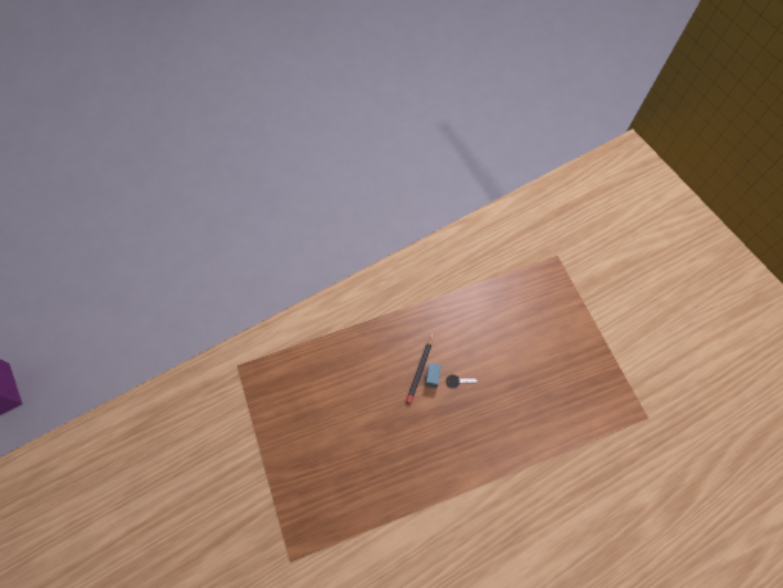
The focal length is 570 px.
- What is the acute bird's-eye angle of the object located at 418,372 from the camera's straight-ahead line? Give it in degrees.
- ~19°
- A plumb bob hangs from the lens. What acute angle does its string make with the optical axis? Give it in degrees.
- ~24°
